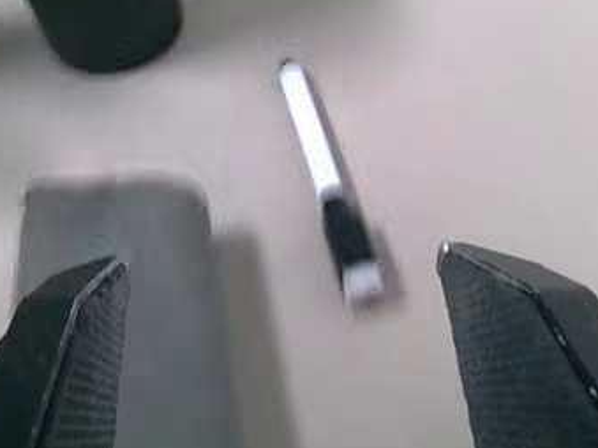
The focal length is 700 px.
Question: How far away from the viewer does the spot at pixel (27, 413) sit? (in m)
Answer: 0.063

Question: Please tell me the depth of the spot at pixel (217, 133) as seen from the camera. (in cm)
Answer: 26.1

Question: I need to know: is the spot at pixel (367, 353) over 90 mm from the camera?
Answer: yes

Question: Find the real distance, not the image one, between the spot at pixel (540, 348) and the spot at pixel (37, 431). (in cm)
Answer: 5.2

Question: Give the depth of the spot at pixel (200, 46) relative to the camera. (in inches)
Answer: 11.5

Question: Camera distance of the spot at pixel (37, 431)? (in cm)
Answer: 6.2

